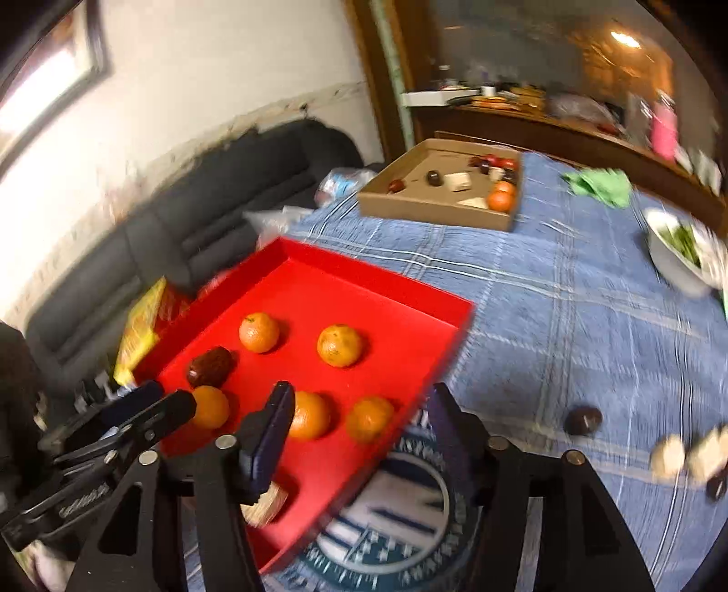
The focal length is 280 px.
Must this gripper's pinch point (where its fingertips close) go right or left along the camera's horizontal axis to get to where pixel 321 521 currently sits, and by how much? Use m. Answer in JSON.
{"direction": "left", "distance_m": 0.022}

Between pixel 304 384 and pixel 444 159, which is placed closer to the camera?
pixel 304 384

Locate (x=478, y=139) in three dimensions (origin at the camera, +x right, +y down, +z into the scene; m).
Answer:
(0.406, -0.595, 0.752)

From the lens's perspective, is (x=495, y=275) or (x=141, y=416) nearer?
(x=141, y=416)

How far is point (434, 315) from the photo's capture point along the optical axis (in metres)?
0.23

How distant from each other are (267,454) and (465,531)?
131 millimetres

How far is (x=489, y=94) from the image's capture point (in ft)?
2.19

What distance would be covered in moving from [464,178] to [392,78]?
113.7 cm

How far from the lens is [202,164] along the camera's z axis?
89.0cm

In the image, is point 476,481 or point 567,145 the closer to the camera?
point 476,481

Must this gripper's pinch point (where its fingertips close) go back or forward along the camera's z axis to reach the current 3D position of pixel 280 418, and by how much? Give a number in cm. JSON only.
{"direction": "back", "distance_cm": 3.9}

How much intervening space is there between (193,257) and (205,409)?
0.94 meters

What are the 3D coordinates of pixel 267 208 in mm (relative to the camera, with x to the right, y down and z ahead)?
(-364, -421, 1013)

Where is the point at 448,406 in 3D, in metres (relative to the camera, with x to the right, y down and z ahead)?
(0.032, 0.033, 0.094)

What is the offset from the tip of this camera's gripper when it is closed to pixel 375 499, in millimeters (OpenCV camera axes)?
(9, 78, 16)

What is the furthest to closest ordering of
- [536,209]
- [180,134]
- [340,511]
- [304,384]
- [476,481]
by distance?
[180,134]
[536,209]
[304,384]
[340,511]
[476,481]

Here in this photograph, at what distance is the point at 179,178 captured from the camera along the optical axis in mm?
866

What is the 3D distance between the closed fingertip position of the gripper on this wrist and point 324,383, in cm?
8.7

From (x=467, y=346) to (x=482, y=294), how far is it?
6.2 centimetres

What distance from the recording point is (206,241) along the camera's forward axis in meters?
0.93

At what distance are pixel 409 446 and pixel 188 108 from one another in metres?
1.41

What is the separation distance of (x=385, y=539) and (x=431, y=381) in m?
0.11

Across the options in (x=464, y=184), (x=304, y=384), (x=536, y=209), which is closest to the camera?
(x=304, y=384)

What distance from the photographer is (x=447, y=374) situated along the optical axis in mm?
198

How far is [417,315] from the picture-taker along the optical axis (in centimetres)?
23.7

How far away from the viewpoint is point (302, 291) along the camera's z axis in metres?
0.29

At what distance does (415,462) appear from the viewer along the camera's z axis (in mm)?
157
